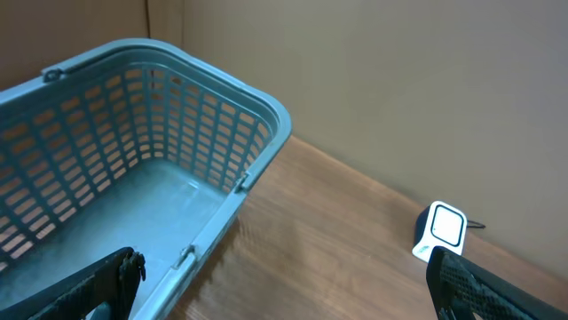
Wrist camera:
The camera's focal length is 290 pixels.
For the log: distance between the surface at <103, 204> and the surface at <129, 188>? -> approx. 5.2 cm
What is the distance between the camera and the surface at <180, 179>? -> approx. 60.2 cm
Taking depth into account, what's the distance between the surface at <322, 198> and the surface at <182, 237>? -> approx. 33.7 cm
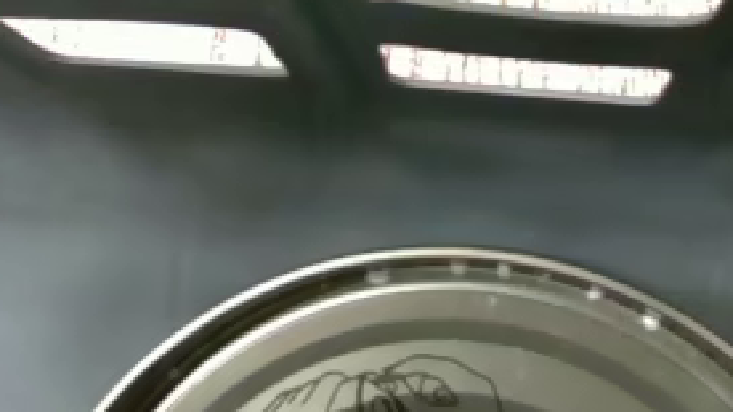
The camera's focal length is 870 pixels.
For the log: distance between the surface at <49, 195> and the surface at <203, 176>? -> approx. 2.1 cm
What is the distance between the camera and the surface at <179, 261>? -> approx. 11.2 cm
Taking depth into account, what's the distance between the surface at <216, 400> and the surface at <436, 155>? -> approx. 3.8 cm
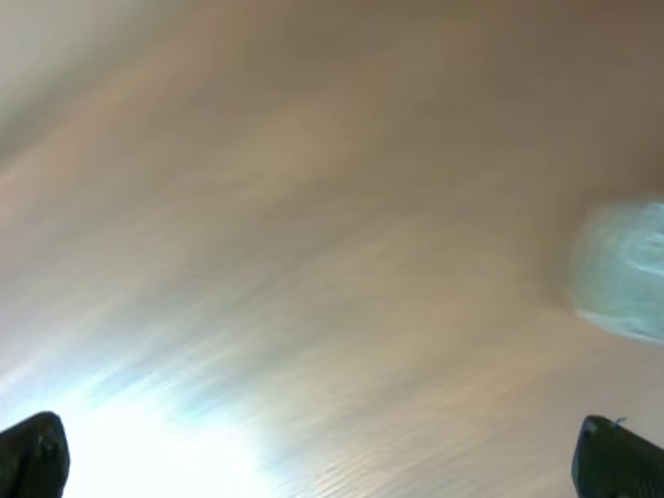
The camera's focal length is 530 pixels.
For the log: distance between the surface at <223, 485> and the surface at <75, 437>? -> approx. 12.2 cm
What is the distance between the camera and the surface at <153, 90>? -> approx. 41.4 cm
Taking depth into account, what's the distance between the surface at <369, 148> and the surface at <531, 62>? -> approx. 11.7 cm
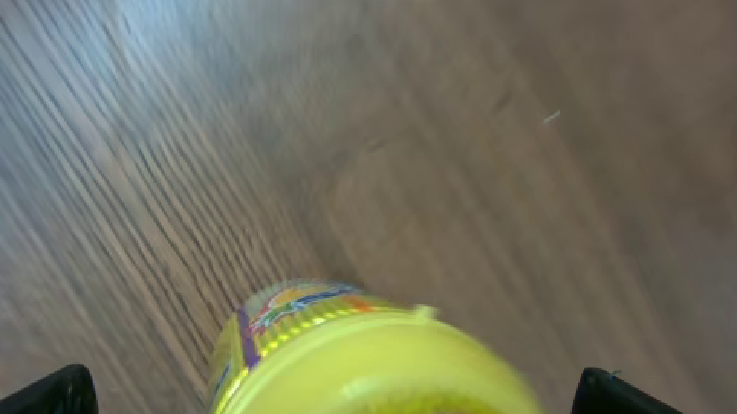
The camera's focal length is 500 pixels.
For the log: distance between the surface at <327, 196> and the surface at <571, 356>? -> approx. 10.7 cm
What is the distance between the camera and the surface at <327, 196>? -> approx. 16.2 cm
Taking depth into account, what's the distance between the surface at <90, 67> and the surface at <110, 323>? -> approx. 7.6 cm
